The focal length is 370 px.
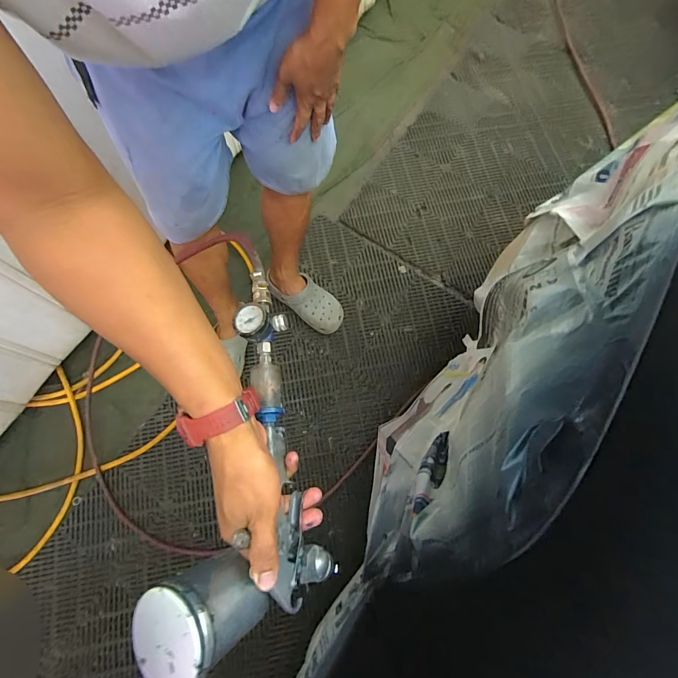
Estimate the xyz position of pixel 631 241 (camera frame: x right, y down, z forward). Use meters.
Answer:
(0.324, -0.108, 0.421)

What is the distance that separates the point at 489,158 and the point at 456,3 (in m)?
0.832

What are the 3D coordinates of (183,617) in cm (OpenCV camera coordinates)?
(-12.2, 21.8, 29.1)

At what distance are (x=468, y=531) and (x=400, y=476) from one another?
34.6 centimetres

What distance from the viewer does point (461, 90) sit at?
1476mm

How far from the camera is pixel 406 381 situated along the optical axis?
113.8cm

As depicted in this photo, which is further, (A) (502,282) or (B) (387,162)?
(B) (387,162)

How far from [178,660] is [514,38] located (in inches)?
83.68

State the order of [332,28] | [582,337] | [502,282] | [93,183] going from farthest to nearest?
1. [502,282]
2. [332,28]
3. [582,337]
4. [93,183]

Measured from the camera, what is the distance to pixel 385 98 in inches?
57.79

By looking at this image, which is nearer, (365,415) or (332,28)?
(332,28)

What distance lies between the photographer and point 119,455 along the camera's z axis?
102.3cm

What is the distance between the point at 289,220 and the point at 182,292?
59.7cm

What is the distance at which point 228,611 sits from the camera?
31.7 centimetres

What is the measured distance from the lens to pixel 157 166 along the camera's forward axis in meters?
0.574

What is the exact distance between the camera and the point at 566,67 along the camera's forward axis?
1505 millimetres

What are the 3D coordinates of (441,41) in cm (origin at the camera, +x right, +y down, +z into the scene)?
(42.9, -125.0, 156.1)

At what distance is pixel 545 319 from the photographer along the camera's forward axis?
0.473m

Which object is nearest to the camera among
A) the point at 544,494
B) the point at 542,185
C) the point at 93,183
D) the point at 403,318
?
the point at 93,183

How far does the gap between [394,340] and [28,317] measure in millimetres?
983

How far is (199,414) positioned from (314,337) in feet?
2.765

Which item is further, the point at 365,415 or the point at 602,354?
the point at 365,415

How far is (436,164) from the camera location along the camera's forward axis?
4.485ft
